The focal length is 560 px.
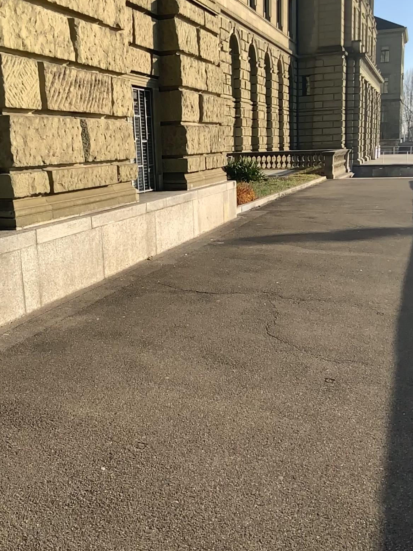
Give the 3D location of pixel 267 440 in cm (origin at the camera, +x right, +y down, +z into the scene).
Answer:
(31, 83, 290)

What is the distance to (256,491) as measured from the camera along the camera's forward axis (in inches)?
98.4

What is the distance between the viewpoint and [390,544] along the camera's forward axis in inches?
86.7

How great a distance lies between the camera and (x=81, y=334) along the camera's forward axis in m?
4.41

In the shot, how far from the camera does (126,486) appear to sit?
2.51 meters

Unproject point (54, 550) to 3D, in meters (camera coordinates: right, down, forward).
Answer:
(-0.56, 1.01, 2.13)

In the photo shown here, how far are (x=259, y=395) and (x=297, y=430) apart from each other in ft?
1.42

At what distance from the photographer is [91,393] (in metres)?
3.40

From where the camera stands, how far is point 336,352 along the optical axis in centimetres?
406

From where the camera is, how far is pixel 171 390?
3.46 meters

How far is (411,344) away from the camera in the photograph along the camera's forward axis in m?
4.15

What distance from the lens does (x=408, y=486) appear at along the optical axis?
2.56 m

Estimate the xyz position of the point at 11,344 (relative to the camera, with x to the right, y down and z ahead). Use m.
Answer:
(-1.44, 0.51, 4.19)

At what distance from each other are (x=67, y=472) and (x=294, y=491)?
3.33 feet
